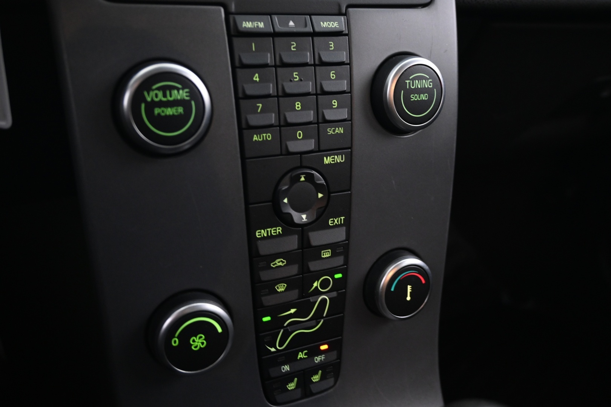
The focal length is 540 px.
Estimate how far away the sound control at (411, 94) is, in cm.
28.6
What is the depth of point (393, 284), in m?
0.305
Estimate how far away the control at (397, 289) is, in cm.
31.2
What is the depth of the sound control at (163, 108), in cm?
23.4
